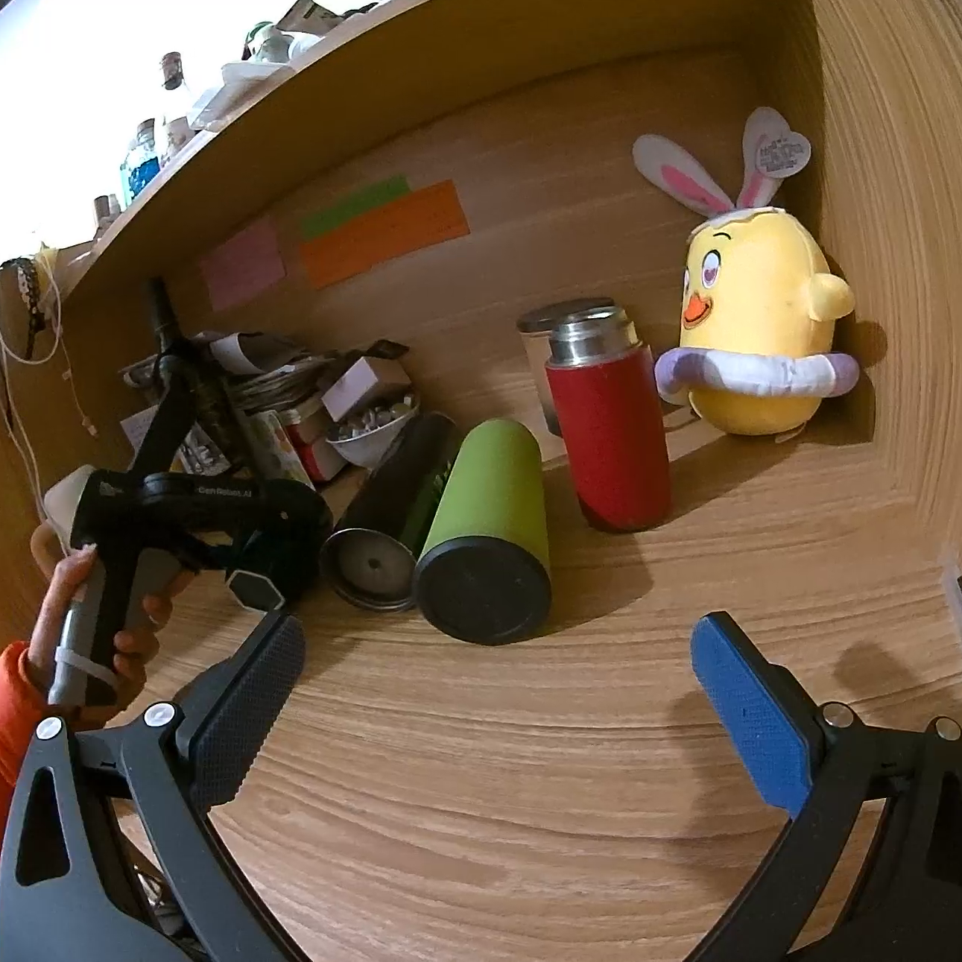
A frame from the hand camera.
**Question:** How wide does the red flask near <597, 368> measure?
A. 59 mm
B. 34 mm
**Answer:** A

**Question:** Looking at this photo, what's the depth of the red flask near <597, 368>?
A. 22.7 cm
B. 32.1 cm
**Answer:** A

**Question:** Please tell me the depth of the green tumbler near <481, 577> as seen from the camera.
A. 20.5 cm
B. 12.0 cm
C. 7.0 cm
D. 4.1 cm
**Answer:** A

